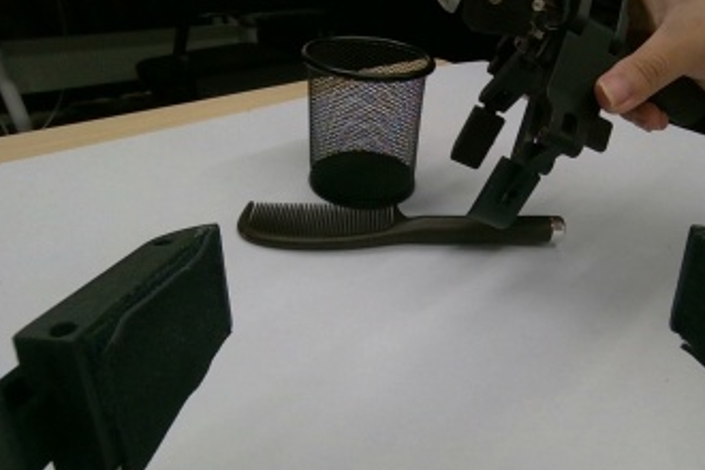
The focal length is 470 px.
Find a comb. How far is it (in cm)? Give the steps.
Position in the image: (283, 225)
Edge pixels: (238, 224), (562, 233)
Span in the image = √((562 - 238)² + (233 - 224)²) = 324 px
True span ≈ 21.7 cm
Distance from the camera = focal length × true span / span in the image = 470 × 21.7 / 324 = 31.5 cm
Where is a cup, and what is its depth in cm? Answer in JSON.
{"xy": [368, 157], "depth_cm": 31.8}
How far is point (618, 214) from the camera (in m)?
0.378
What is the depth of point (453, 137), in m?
0.463
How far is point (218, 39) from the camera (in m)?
1.487
